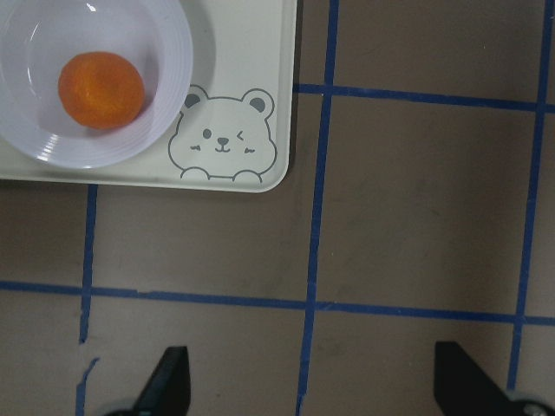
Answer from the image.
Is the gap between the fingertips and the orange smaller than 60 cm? Yes.
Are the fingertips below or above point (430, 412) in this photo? Above.
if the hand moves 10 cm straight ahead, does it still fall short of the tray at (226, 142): Yes.
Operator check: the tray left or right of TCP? Left.
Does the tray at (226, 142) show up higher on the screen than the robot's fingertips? Yes.
